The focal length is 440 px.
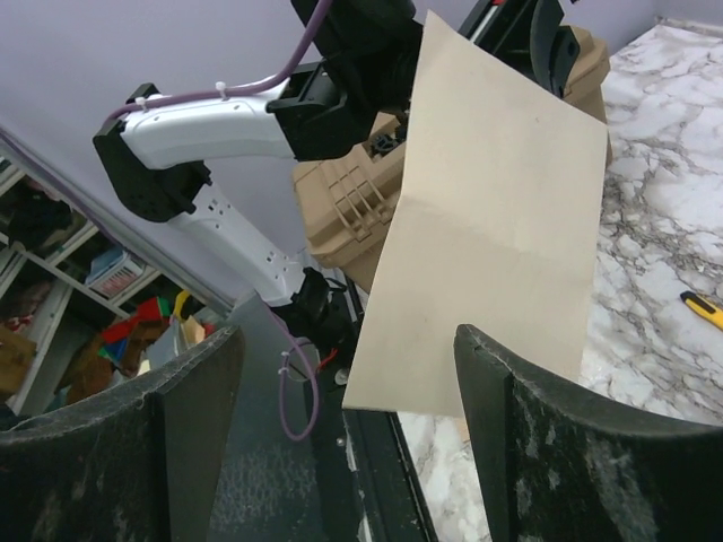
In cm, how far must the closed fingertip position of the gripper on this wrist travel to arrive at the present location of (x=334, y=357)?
58.2

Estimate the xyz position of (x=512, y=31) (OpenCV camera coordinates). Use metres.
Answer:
(0.083, -0.137, 0.248)

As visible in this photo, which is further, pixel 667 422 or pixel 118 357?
pixel 118 357

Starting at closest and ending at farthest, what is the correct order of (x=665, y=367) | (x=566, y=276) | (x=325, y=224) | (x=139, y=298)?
(x=566, y=276), (x=665, y=367), (x=325, y=224), (x=139, y=298)

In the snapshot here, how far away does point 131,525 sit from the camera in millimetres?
79

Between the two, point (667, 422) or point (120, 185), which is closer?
point (667, 422)

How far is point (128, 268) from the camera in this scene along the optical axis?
2.46 meters

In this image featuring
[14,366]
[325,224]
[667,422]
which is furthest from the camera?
[14,366]

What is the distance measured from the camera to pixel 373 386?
6.53 inches

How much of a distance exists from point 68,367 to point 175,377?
3144 mm

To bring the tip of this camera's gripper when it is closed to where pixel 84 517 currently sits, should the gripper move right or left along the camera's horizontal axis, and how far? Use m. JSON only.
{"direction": "left", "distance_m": 0.037}

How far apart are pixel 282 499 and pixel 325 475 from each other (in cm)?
7.4

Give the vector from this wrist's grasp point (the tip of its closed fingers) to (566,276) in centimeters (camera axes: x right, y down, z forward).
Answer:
(10.0, -1.9, 5.8)

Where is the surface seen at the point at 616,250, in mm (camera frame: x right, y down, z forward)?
(323, -31, 565)

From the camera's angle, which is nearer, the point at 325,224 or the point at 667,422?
the point at 667,422

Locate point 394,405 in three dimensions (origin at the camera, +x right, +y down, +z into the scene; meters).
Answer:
(0.011, 0.050, 0.167)

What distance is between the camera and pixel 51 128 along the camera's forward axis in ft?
2.31

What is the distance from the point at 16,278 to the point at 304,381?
2.60 meters

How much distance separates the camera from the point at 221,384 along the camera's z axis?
0.13 meters

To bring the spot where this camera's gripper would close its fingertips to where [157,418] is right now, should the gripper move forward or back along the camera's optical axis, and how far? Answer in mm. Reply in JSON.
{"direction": "back", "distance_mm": 61}

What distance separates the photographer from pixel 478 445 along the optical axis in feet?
0.39

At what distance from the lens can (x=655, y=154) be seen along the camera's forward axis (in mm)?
622

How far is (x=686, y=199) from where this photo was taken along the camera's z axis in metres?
0.55

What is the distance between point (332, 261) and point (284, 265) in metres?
0.08

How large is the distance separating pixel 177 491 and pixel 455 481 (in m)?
0.47

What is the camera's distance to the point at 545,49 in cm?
24.5

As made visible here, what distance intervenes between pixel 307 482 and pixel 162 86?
0.65 meters
